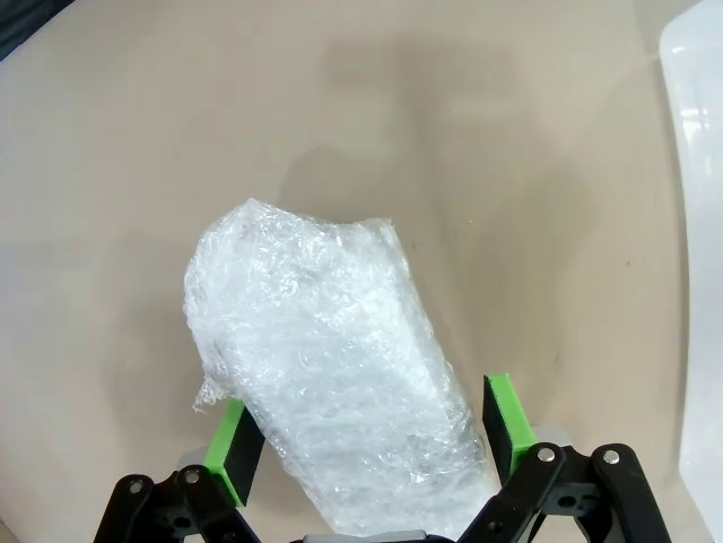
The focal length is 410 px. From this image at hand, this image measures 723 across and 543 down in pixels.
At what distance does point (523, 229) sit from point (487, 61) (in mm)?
72

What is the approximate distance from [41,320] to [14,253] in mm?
41

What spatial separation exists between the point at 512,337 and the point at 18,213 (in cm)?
26.1

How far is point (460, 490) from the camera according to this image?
0.11m

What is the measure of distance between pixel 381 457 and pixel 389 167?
10.8 cm

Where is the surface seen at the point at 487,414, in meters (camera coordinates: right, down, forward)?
(0.042, 0.047, 0.131)

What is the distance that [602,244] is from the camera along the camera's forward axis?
168mm

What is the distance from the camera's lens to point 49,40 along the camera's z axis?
0.14 m

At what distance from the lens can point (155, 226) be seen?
165mm

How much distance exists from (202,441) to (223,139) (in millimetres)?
153

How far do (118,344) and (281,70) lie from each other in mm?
152

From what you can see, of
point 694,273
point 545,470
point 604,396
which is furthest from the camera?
point 604,396

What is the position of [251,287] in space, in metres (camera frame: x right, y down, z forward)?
(-0.027, 0.002, 0.096)

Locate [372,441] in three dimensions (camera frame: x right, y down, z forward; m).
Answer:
(0.002, 0.044, 0.106)

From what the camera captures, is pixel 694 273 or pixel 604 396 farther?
pixel 604 396

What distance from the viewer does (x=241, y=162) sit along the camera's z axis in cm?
15.9

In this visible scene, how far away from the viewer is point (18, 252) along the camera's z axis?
0.17m

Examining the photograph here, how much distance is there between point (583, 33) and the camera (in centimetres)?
14.2

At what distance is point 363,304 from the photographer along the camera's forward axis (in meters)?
0.10

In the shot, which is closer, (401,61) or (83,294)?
(401,61)

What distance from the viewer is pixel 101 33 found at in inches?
5.46

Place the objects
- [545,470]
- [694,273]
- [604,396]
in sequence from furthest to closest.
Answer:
[604,396]
[694,273]
[545,470]

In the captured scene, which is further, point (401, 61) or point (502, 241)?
point (502, 241)
